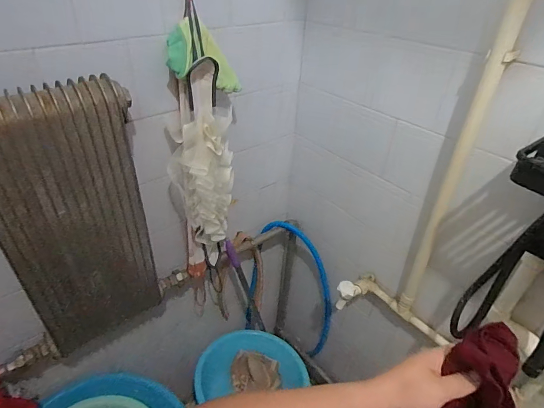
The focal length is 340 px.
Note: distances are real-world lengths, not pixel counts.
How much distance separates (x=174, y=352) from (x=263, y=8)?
3.406ft

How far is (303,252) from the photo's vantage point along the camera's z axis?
3.716ft

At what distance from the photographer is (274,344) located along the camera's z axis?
1.205 m

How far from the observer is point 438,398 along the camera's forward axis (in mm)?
367

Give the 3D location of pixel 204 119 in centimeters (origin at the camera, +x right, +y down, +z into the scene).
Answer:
(-13.7, -17.1, 67.6)

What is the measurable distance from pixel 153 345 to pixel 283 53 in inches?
36.10

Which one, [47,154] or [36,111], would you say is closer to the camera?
[36,111]

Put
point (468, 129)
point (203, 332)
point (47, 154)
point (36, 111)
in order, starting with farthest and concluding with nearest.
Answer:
1. point (203, 332)
2. point (468, 129)
3. point (47, 154)
4. point (36, 111)

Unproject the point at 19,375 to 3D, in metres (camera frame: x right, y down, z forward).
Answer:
(-0.575, 0.389, 0.751)

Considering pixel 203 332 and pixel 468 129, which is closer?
pixel 468 129

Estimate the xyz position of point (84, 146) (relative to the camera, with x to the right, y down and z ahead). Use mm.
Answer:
(-311, -95, 543)

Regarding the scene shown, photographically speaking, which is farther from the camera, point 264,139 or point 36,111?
point 264,139

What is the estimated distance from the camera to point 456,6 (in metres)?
0.616

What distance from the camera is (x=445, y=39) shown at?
2.149 feet

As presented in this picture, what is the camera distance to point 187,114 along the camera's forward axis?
2.260 ft

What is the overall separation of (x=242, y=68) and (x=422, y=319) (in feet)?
2.414

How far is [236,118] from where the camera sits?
817mm

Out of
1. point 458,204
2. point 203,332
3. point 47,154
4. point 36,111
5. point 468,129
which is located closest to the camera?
point 36,111

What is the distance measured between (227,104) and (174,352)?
85.1 centimetres

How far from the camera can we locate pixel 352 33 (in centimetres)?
74.7

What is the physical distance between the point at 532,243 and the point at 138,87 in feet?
2.412

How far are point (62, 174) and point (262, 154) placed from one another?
52.0 centimetres

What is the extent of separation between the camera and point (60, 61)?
1.745ft
